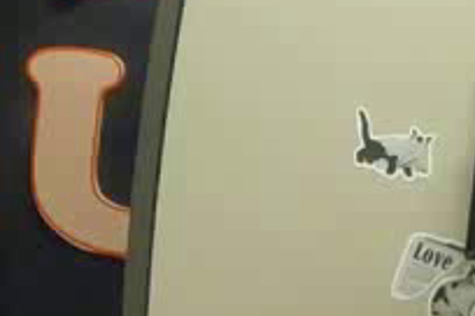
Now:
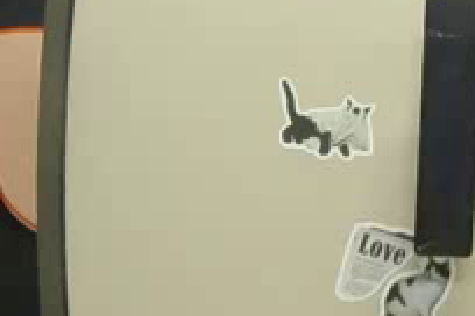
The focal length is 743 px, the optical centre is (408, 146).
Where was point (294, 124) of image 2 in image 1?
[366, 147]
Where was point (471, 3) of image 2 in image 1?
out of view
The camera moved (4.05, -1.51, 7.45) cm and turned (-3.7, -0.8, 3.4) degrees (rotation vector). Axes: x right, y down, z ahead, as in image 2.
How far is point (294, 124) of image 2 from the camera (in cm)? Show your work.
In image 1: (366, 147)
Lens distortion: small
Corrected for the turn = (366, 147) rotated by (3.7, 0.8, -3.4) degrees = (375, 101)
Shift in x = 375 - 294 = 81 px
Pixels from centre = 375 - 408 = -33 px
Depth = (focal length * move right - pixels from centre * move ahead) / shift = (743 * 4.05 - (-33) * 7.45) / 81 = (3009.15 - (-245.85)) / 81 = 3255 / 81 = 40.2 cm
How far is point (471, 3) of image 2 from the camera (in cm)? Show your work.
In image 1: out of view, so can't triangulate
Estimated depth: about 35.8 cm
